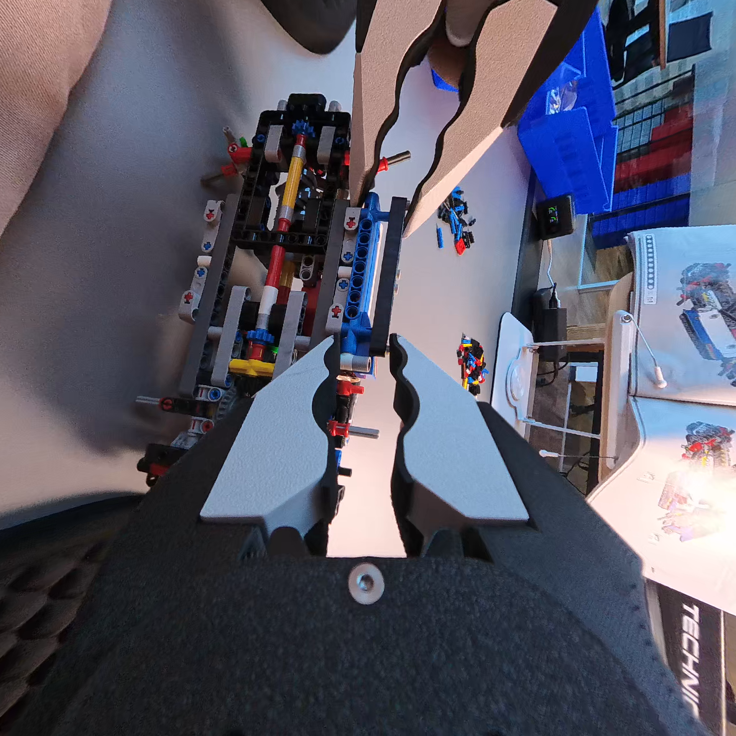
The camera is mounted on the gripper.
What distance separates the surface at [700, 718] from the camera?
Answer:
That's 35.2 cm.
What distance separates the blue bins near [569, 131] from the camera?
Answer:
That's 51.7 cm.
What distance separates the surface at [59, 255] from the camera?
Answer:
That's 15.2 cm.
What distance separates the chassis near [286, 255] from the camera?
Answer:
That's 17.7 cm.
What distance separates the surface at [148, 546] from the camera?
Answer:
That's 5.8 cm.
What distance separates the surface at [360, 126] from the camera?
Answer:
That's 14.7 cm.
